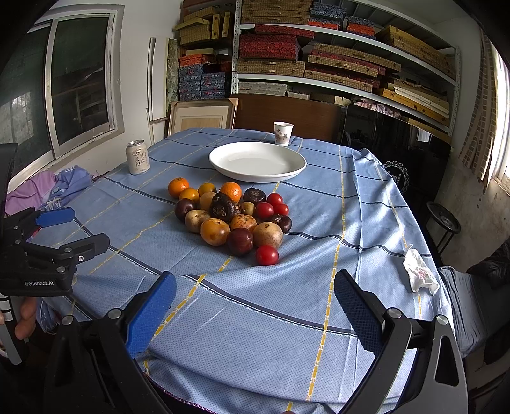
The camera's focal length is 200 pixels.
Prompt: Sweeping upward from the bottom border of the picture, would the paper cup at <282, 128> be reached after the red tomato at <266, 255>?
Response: yes

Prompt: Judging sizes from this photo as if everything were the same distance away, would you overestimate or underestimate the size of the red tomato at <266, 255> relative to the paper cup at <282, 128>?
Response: overestimate

